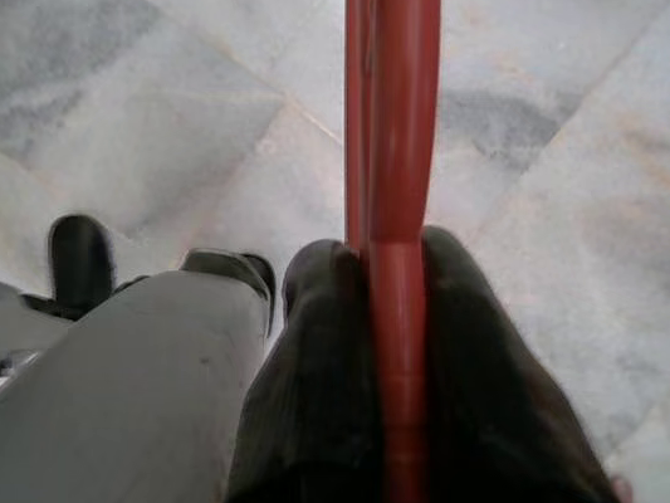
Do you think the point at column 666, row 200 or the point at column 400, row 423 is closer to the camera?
the point at column 400, row 423
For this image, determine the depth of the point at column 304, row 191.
61.4cm
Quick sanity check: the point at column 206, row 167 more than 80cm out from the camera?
no
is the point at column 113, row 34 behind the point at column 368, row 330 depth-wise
yes
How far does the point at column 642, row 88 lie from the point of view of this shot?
65.0cm
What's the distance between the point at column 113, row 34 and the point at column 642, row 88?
64.8cm
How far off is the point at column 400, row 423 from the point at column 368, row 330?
1.3cm
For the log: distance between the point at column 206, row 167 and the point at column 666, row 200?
58.7cm
